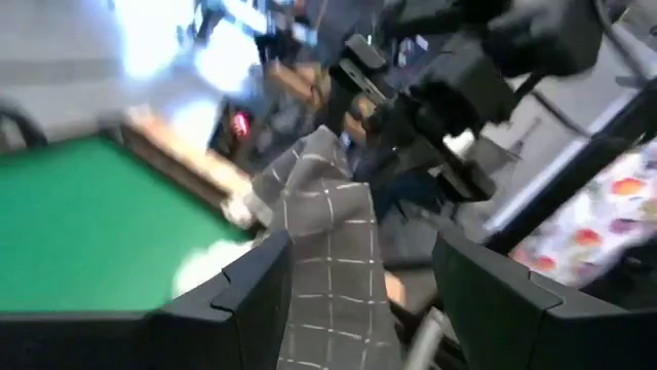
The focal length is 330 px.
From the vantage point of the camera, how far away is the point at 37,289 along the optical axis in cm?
39.1

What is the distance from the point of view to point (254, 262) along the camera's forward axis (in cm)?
7.8

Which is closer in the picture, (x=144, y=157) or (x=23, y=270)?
(x=23, y=270)

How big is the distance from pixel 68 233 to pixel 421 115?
1.648ft

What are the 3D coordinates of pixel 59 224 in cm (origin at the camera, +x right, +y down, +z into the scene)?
(-38.9, 5.2, 46.9)

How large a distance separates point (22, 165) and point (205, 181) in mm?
299

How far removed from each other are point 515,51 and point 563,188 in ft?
1.072

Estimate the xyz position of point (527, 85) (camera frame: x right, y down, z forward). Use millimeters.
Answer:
(159, -83, 268)

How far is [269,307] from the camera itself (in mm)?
76

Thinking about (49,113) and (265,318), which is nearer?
(265,318)

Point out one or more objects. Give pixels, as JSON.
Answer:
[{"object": "grid towel", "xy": [329, 256]}]

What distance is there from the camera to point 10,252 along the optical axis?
40.6 cm

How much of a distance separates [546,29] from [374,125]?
14.3cm

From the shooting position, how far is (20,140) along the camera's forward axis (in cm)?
53.1

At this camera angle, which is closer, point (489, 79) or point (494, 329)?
point (494, 329)

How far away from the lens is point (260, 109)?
2425mm

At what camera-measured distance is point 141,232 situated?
0.539 metres

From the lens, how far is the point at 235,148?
8.081 feet
